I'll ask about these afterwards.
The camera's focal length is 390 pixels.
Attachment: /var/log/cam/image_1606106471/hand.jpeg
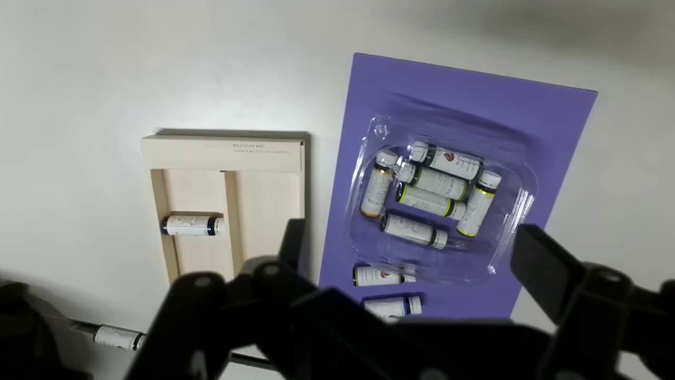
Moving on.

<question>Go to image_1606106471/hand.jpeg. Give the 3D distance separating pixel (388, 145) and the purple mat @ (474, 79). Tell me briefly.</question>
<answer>Best guess: 11.3 cm.</answer>
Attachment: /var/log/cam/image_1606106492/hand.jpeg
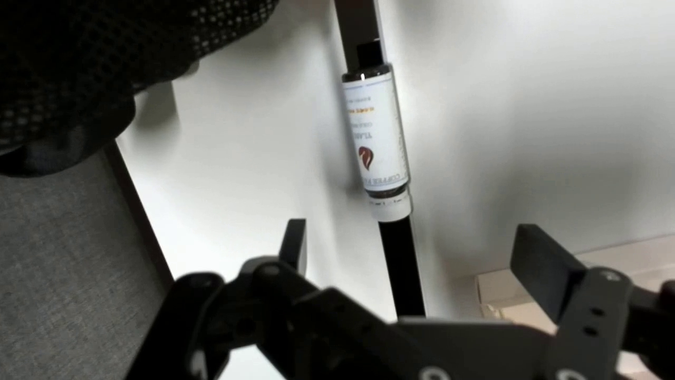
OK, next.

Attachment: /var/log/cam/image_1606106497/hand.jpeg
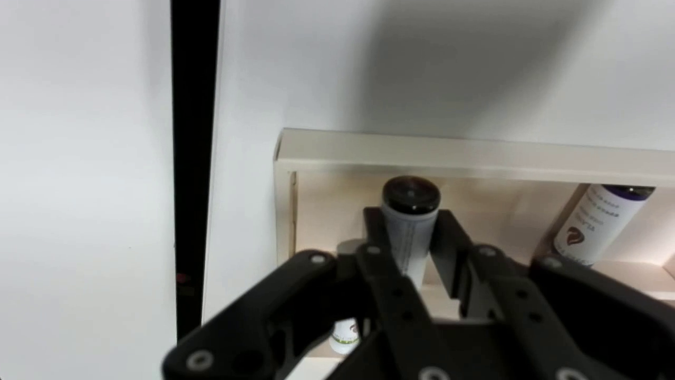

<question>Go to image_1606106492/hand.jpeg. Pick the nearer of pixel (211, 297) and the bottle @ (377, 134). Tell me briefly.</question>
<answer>Pixel (211, 297), it seems.</answer>
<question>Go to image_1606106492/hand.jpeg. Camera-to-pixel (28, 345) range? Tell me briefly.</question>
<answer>Roughly 20.8 cm from the viewpoint.</answer>
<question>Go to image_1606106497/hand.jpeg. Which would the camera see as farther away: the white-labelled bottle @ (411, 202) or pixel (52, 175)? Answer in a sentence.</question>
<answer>Pixel (52, 175) is the more distant one.</answer>
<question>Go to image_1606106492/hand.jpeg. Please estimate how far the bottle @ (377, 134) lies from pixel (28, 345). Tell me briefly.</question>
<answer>approx 21.7 cm</answer>
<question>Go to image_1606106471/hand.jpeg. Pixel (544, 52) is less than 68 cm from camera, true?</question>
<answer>Yes</answer>
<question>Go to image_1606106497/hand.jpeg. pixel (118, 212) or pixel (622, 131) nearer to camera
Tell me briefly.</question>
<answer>pixel (622, 131)</answer>
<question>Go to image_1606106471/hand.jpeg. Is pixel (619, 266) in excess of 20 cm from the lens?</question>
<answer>Yes</answer>
